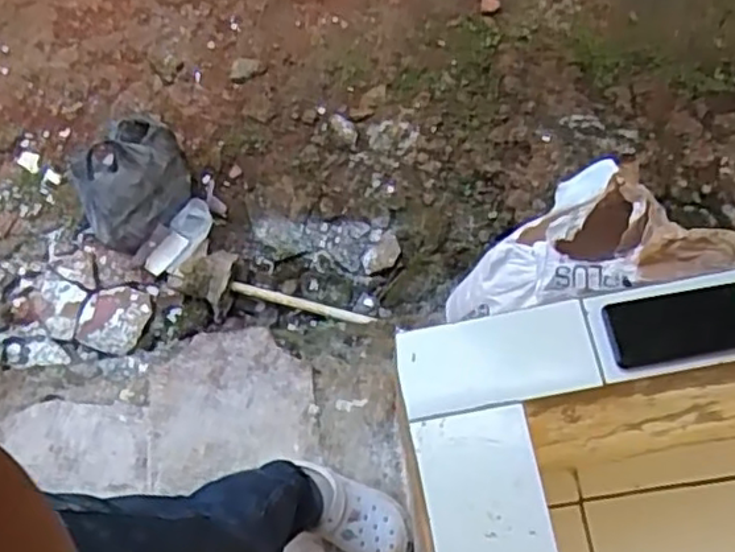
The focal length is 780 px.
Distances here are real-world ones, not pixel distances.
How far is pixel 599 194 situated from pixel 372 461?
2.123ft

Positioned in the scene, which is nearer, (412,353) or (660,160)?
(412,353)

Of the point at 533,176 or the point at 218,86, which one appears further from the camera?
the point at 218,86

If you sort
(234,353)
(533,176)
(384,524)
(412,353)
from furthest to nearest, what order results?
1. (533,176)
2. (234,353)
3. (384,524)
4. (412,353)

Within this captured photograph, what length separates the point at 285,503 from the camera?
100.4 centimetres

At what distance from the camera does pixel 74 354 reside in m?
1.64

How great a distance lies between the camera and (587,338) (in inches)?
32.47

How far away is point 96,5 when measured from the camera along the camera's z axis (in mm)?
2104

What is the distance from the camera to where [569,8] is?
198.9 centimetres

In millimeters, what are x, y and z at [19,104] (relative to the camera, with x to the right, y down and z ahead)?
(-862, -423, 1978)

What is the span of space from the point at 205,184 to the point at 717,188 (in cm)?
111.1

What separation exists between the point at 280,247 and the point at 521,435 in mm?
1015

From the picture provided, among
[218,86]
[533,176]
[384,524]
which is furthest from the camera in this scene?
[218,86]

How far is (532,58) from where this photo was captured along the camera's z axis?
1.83m

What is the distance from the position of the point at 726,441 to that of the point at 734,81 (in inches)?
35.05

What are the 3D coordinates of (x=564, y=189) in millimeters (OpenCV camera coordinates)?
(275, -121, 1089)

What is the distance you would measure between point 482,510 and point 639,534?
2.203 feet

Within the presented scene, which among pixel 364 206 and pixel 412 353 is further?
pixel 364 206

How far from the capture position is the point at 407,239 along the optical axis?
5.567ft

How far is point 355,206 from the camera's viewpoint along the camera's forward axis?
1.75m

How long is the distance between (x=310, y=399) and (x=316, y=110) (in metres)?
0.77

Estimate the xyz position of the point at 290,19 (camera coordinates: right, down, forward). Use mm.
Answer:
(-198, -666, 2054)

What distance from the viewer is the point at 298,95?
194.0 centimetres
